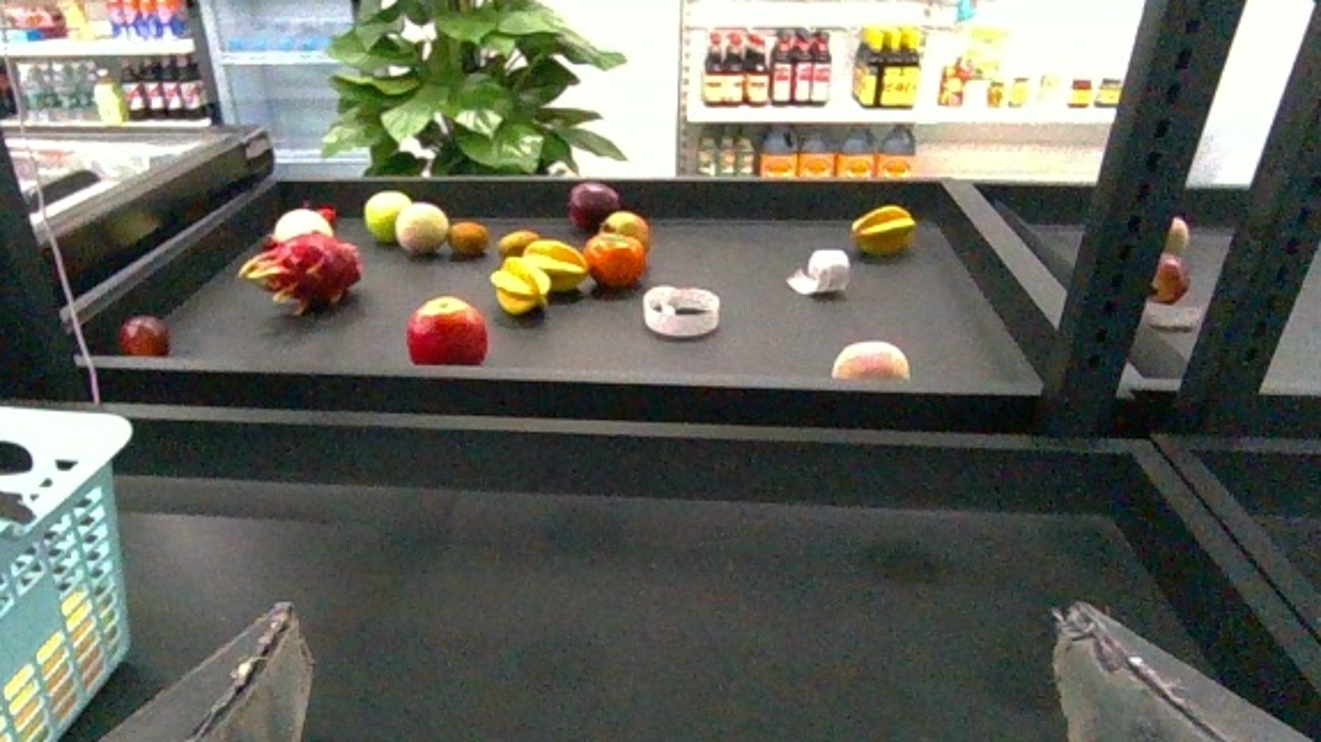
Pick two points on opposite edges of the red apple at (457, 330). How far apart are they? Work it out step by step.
Physical span ≈ 9.1 cm
Opposite edges: (407, 330), (485, 330)
Span in pixels = 485 − 407 = 78 px
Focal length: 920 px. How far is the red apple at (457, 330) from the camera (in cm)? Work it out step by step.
Depth = focal length × physical span / span in pixels = 920 × 9.1 / 78 = 107.3 cm
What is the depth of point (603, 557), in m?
0.790
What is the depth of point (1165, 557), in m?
0.733
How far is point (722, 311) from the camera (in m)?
1.232
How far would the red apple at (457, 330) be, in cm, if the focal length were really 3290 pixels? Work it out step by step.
Depth = focal length × physical span / span in pixels = 3290 × 9.1 / 78 = 383.8 cm
